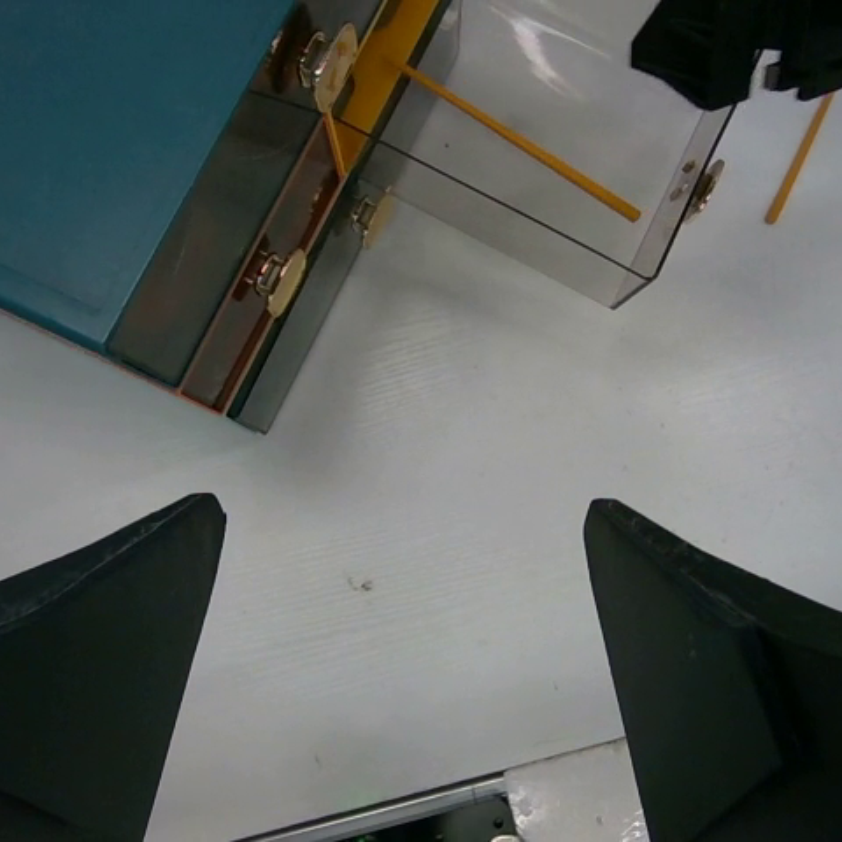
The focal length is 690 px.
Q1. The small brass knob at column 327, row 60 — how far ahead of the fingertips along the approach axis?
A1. 23.1cm

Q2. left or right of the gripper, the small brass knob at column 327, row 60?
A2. left

